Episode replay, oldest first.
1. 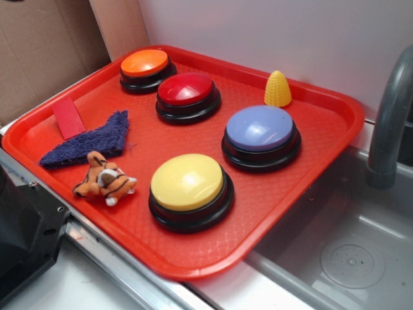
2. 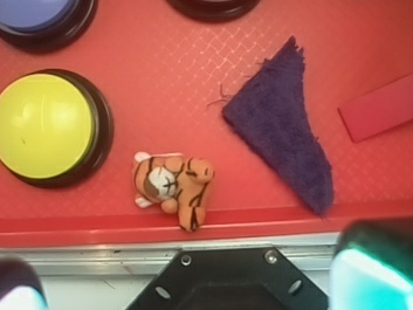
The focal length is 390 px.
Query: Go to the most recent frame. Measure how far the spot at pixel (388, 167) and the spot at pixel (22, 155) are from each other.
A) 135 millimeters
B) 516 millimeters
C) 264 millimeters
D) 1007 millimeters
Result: C)
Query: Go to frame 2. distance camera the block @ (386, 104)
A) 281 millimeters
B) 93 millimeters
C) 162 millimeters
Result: A)
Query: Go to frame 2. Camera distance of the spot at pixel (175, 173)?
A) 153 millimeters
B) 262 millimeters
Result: B)
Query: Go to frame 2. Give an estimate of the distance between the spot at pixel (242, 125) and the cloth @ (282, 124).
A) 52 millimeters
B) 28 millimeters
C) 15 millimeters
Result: B)
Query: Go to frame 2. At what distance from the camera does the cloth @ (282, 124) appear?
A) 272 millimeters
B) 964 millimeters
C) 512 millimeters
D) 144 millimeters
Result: A)
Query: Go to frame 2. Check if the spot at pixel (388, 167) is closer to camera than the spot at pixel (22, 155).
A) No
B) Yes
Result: A)
